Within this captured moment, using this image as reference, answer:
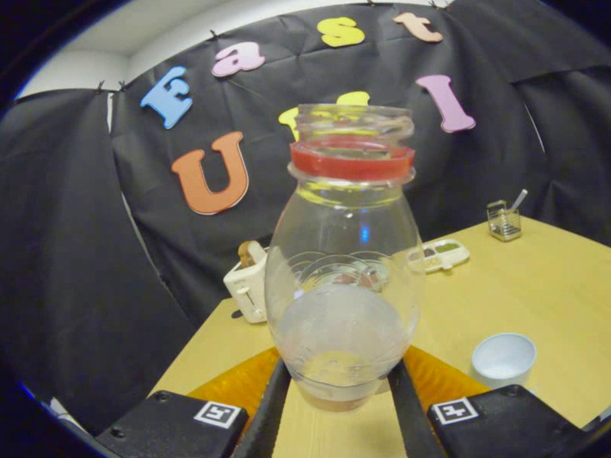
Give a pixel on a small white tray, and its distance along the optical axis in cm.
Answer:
[439, 255], 58.9 cm

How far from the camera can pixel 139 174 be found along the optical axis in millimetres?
866

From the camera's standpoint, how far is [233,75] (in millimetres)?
818

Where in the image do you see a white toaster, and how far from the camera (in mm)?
(248, 289), 579 mm

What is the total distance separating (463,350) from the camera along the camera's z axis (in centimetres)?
27.3

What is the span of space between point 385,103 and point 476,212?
58.8 centimetres

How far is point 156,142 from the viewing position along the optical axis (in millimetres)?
881

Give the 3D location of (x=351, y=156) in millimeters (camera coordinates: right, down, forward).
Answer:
(13, -24, 68)

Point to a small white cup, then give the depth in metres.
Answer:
[504,358], 0.165 metres

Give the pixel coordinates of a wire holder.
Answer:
(504, 221)

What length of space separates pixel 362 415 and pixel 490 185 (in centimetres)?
96.4

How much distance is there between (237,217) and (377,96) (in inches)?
29.07

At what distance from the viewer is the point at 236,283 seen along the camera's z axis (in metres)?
0.578

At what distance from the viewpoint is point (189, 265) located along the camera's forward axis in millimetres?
920

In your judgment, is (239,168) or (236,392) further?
(239,168)

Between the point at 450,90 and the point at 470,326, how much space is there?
963mm

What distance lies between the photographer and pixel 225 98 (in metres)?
0.835

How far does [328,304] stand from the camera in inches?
3.20

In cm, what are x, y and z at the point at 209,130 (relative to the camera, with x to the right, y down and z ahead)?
(-39.3, -45.5, 86.2)

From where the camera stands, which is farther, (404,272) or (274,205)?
(274,205)

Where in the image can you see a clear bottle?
[344,271]

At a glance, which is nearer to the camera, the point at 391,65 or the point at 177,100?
the point at 391,65

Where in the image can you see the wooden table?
[566, 293]
